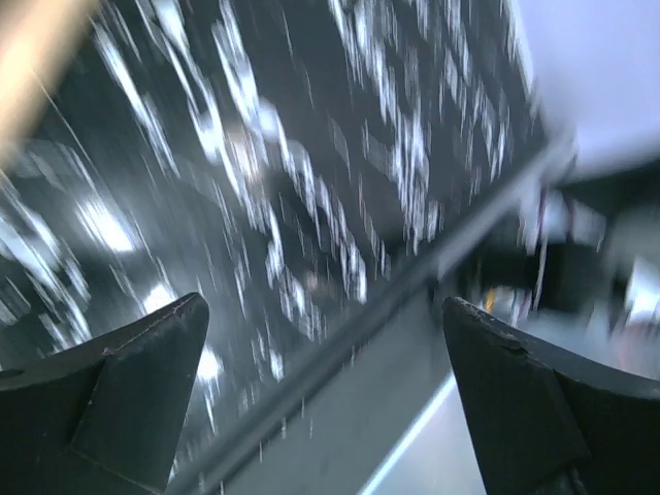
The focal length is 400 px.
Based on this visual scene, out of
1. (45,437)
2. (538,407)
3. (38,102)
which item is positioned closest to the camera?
(45,437)

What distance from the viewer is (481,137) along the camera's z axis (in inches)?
18.36

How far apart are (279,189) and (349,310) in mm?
126

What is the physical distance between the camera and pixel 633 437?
58 mm

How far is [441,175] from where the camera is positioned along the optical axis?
42.6 cm

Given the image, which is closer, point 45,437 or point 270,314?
point 45,437

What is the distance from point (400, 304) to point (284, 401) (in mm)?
147

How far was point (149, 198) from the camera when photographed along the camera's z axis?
0.824ft

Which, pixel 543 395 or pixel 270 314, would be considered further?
pixel 270 314

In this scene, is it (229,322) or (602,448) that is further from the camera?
(229,322)

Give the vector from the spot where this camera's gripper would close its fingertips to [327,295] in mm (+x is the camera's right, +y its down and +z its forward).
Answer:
(-2, 18, 193)

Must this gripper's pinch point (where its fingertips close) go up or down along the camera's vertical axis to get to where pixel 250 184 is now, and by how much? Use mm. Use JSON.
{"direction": "up", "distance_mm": 68}

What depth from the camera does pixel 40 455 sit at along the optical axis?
6.3 centimetres

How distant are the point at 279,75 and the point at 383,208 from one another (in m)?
0.148

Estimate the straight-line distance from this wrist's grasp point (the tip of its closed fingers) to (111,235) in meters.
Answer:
0.161

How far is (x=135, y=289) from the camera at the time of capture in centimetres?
25.0

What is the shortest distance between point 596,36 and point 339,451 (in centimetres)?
61.2

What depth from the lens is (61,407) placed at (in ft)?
0.219

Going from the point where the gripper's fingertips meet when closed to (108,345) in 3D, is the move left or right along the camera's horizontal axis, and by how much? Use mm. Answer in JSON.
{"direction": "left", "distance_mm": 49}

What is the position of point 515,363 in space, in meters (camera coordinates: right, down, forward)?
(0.043, 0.026, 0.093)

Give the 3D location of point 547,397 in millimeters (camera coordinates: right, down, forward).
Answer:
(43, 29, 80)

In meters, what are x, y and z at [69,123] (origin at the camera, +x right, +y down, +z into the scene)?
(-0.147, -0.072, 0.223)

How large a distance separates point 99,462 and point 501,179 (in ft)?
1.676

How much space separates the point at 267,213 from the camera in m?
0.303

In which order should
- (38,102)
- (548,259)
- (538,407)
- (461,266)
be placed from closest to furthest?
(538,407) → (38,102) → (548,259) → (461,266)

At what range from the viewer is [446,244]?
43.6cm

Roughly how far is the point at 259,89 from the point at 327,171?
83 millimetres
